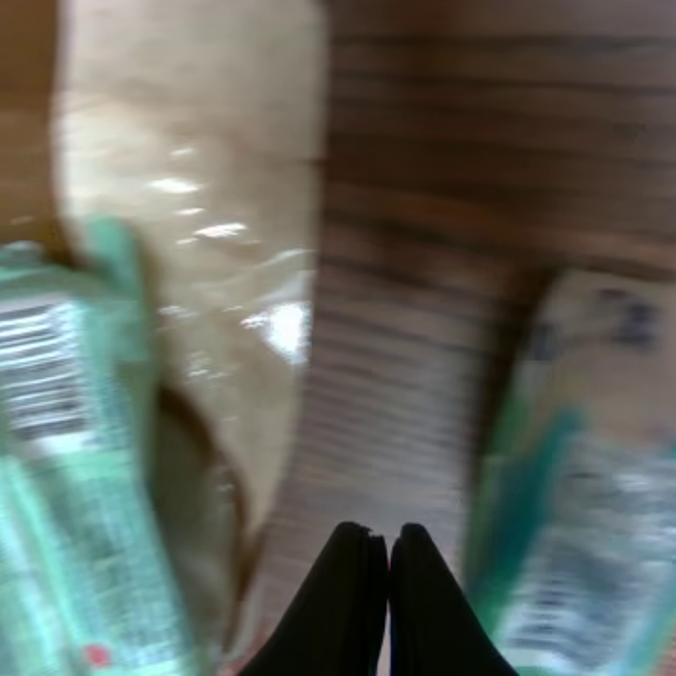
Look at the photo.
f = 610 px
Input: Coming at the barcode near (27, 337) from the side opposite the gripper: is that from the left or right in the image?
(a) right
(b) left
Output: b
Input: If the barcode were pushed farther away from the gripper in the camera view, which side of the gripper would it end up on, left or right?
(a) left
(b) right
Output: a
